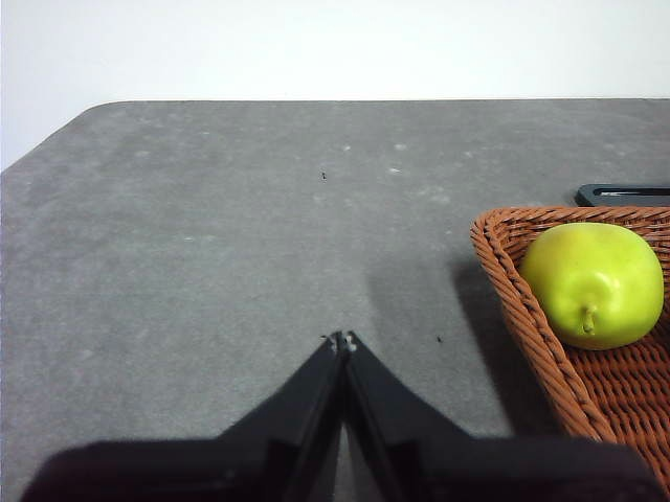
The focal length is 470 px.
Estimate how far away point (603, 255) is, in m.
0.241
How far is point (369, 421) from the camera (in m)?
0.086
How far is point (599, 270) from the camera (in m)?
0.237
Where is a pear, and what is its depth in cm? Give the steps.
Pixel: (594, 283)
Endpoints: (563, 224), (634, 341)
Apparent size = sqrt((634 - 563)^2 + (341 - 224)^2) = 137 px
Real size: about 7.1 cm
Distance from the camera = focal length * real size / apparent size = 470 * 7.1 / 137 = 24.4 cm
